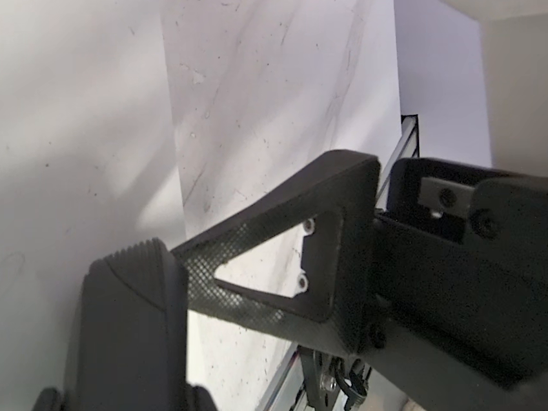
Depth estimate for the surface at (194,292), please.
Roughly 0.133 metres
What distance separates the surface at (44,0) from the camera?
Roughly 0.103 metres
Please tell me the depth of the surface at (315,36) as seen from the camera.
Roughly 0.326 metres
